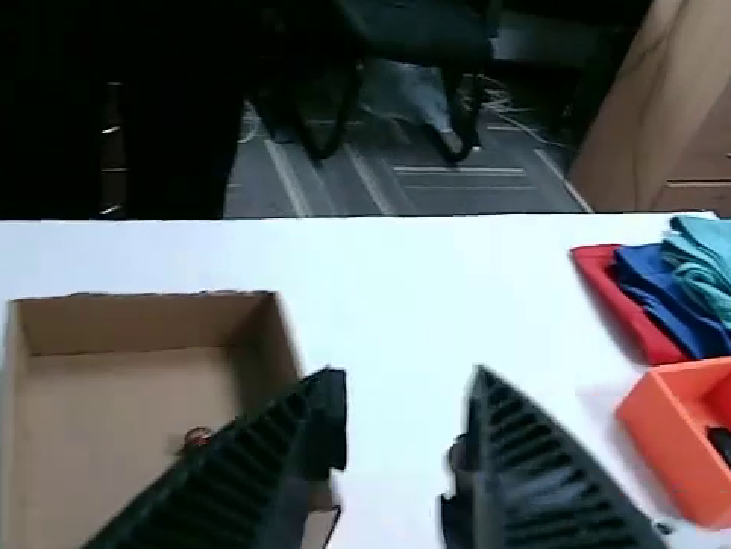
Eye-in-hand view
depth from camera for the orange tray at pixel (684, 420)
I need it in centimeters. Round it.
44
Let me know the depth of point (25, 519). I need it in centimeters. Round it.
34
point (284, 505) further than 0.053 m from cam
Yes
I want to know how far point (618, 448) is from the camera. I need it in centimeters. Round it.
47
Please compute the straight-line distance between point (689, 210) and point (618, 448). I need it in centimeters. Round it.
168
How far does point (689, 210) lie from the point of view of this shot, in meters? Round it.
1.94
